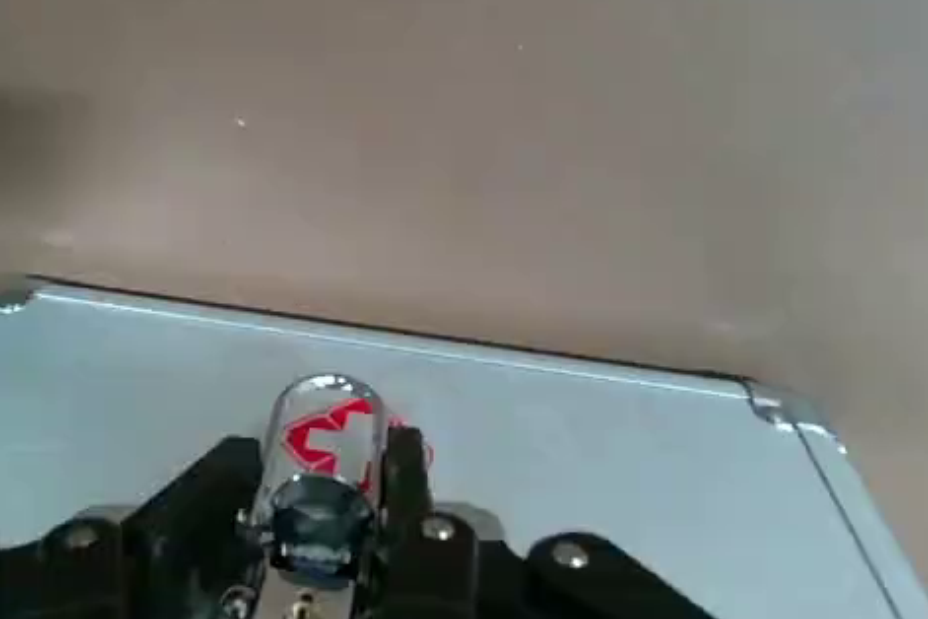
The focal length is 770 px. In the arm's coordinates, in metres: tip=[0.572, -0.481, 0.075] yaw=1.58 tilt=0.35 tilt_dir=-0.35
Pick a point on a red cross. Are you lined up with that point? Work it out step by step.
Red cross: pixel (326, 440)
Spot straight below the gripper: (323, 454)
Error right in the image ≈ 0.000 m
Error up in the image ≈ 0.001 m
Image right, in the arm's axes = (cos(yaw), sin(yaw)) = (cos(1.58), sin(1.58)) = (-0.009, 1.000)
Image up, in the arm's axes = (-sin(yaw), cos(yaw)) = (-1.000, -0.009)
Move = error right × image right + error up × image up = 0.000 × (-0.009, 1.000) + 0.001 × (-1.000, -0.009) = (-0.001, 0.000) m
New position = tip + move = (0.572, -0.481) + (-0.001, 0.000) = (0.571, -0.481) m
Length of the move = √((-0.001)² + 0.000²) = 0.001 m
Lined up (within 0.02 m)? 0.001 < 0.02, so yes
